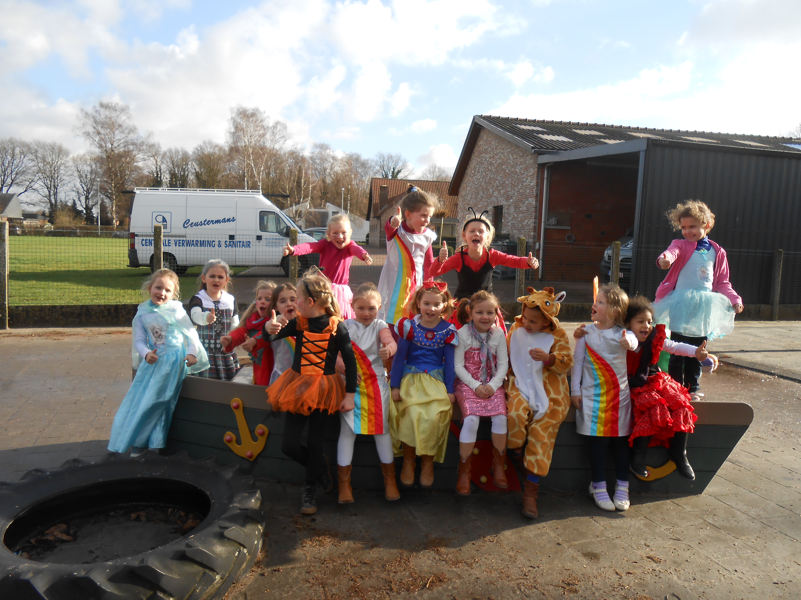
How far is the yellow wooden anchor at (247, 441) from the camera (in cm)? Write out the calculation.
Edges: (230, 403), (266, 441)
Actual size ≈ 29.9 cm
Apparent size = √((266 − 230)² + (441 − 403)²) = 52 px
Focal length ≈ 540 px
Depth = focal length × actual size ÷ apparent size = 540 × 29.9 ÷ 52 = 310.5 cm
